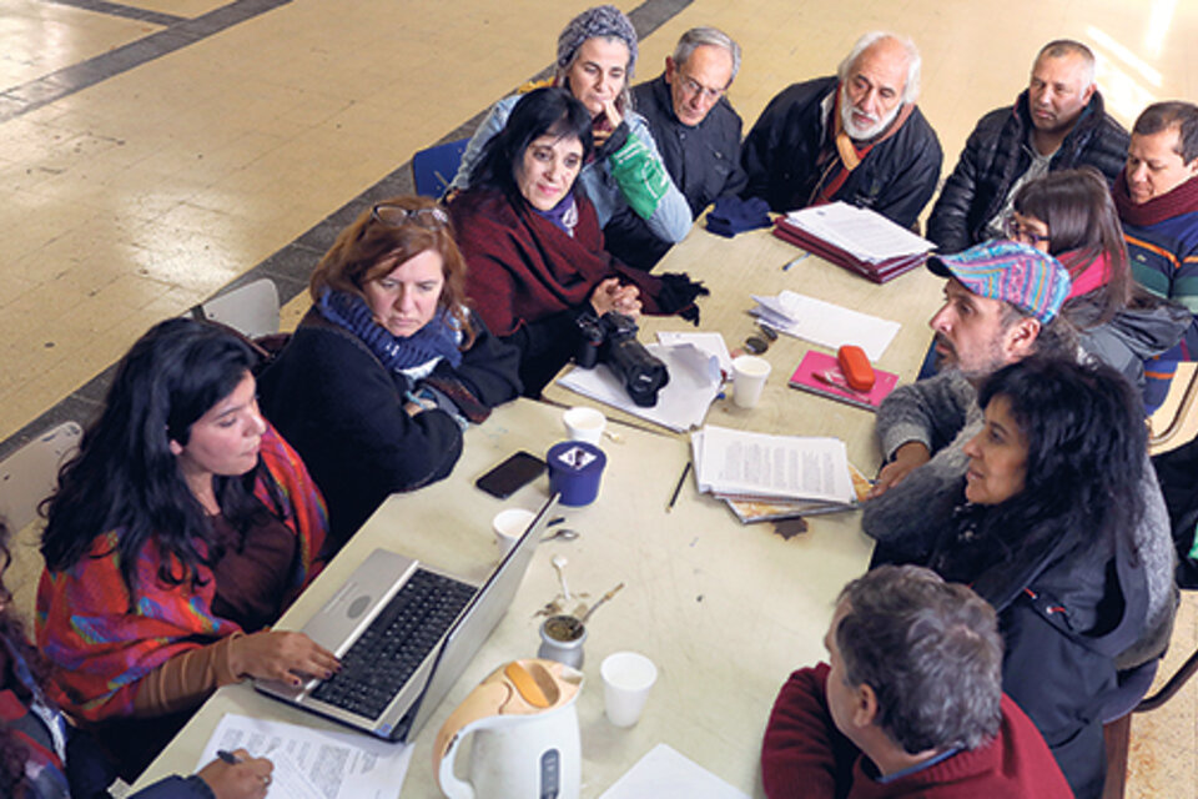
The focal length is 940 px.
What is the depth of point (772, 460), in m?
2.211
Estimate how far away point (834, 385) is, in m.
2.592
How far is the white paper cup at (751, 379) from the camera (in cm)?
242.6
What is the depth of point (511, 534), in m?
1.863
